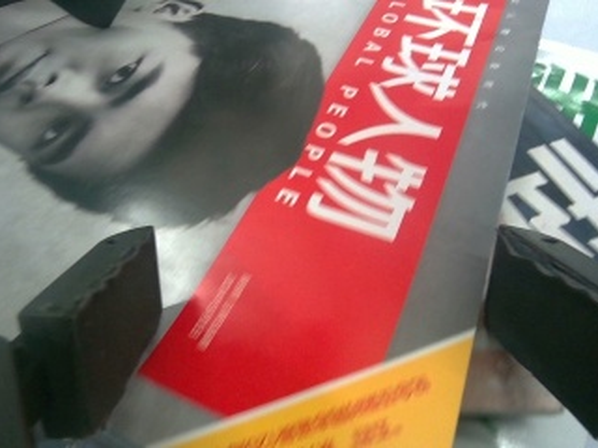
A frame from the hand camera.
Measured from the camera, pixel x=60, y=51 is 162 millimetres away.
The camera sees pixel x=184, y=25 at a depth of 168 millimetres.
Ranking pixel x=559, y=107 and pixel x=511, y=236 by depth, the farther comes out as pixel x=559, y=107.
